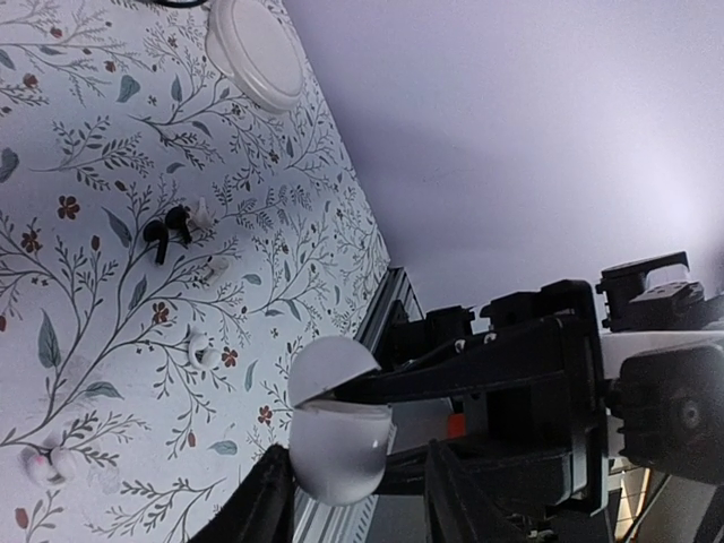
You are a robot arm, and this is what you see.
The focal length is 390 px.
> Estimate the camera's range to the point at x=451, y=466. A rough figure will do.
about 8 centimeters
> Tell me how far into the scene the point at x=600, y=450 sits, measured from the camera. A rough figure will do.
about 12 centimeters
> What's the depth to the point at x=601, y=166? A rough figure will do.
about 61 centimeters
